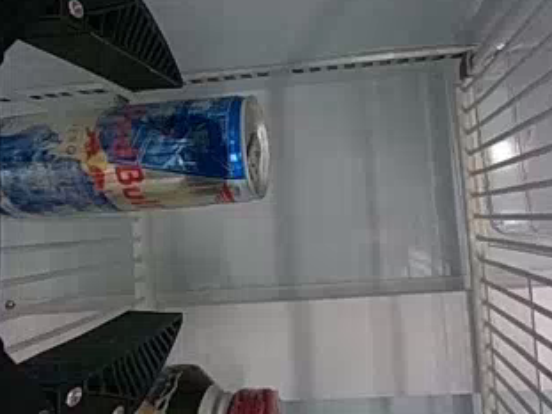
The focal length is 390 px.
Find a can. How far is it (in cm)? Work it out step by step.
Pixel: (173, 153)
Opposite edges: (128, 105), (137, 210)
Size in the image = sqrt((137 - 128)^2 + (210 - 105)^2) = 105 px
Actual size: about 4.9 cm
Distance = focal length * actual size / size in the image = 390 * 4.9 / 105 = 18.2 cm
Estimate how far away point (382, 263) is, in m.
0.34
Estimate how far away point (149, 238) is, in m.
0.34
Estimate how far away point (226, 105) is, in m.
0.18
